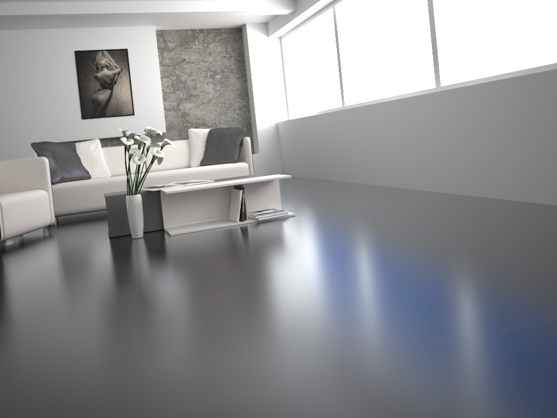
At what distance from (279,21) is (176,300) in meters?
6.31

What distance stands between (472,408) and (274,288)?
1.10m

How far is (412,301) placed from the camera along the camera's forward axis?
1.84m

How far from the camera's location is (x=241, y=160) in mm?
6009

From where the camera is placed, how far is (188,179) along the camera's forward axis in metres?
5.52

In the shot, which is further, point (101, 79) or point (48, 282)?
point (101, 79)

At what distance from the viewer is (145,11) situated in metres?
6.21

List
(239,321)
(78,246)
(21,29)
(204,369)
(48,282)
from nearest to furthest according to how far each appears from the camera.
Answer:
(204,369) → (239,321) → (48,282) → (78,246) → (21,29)

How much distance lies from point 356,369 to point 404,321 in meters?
0.35

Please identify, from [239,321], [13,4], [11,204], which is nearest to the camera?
[239,321]

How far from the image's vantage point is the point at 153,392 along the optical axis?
137 cm

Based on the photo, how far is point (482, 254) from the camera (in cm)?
237

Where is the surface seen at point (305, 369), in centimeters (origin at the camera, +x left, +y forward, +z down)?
(-7, 141, 42)

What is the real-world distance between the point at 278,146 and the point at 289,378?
7.12 m

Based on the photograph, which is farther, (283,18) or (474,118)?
(283,18)

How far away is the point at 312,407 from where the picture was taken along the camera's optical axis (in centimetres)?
123

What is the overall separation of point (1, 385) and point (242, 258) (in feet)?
4.62

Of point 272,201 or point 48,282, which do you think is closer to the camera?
point 48,282

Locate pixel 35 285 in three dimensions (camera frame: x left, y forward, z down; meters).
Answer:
(1.22, 2.63, 0.38)

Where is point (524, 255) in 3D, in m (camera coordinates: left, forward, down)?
(-1.06, 2.27, 0.20)

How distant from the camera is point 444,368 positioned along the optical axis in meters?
1.34

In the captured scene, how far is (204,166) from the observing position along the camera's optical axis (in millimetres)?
5614

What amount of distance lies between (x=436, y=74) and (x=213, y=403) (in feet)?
13.2
